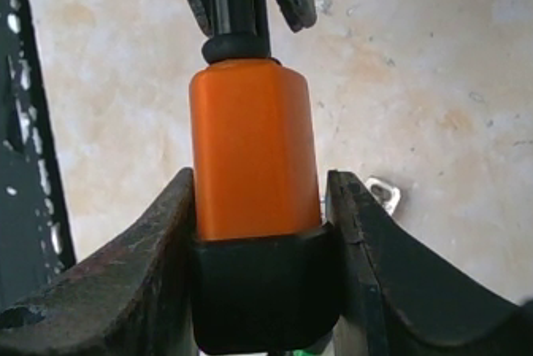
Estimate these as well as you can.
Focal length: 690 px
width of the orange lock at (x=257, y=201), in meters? 0.018 m
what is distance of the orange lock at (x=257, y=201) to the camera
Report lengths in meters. 0.098 m
